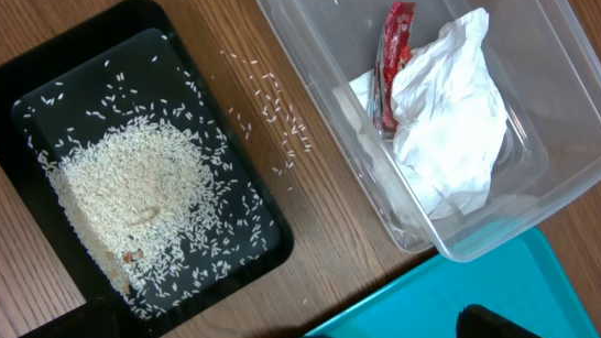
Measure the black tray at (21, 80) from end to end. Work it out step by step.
Real span ≈ 28.6 cm
Opposite edges: (52, 40), (211, 304)
Span in pixels = √((211 - 52)² + (304 - 40)²) = 308 px
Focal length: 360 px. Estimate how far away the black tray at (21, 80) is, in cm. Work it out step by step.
Distance = focal length × real span / span in pixels = 360 × 28.6 / 308 = 33.4 cm
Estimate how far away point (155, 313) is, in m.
0.348
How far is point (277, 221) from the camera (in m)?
0.358
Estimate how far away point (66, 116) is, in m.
0.338
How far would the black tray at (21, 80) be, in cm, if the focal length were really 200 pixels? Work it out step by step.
Distance = focal length × real span / span in pixels = 200 × 28.6 / 308 = 18.6 cm
